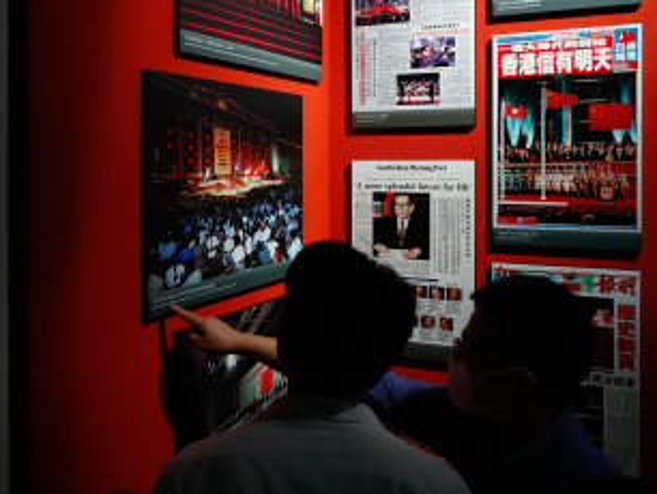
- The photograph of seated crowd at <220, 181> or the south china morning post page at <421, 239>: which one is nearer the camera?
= photograph of seated crowd
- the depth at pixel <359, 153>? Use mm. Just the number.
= 2053
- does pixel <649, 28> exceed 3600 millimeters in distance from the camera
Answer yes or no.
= no
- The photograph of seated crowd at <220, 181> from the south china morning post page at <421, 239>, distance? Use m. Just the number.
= 0.651
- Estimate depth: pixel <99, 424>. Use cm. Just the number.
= 128.3
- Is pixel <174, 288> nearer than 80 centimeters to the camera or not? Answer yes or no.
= no
